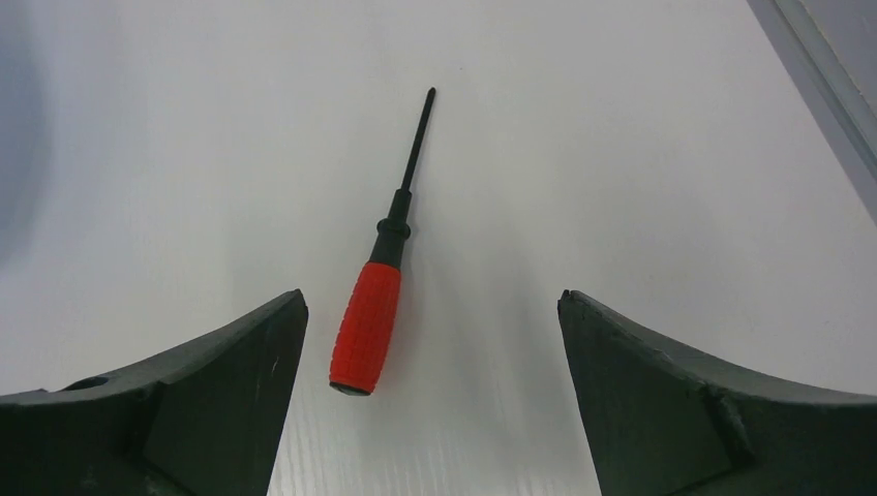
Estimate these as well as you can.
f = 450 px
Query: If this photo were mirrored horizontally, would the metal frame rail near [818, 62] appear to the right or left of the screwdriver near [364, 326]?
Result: left
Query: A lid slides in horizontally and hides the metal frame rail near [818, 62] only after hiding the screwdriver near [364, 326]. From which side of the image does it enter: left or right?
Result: left
